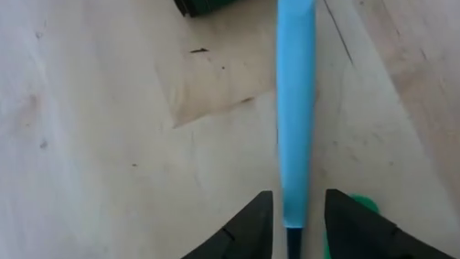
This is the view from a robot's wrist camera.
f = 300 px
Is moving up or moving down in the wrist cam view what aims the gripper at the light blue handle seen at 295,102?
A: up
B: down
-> A
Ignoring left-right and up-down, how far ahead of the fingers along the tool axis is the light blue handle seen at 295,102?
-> 14 mm
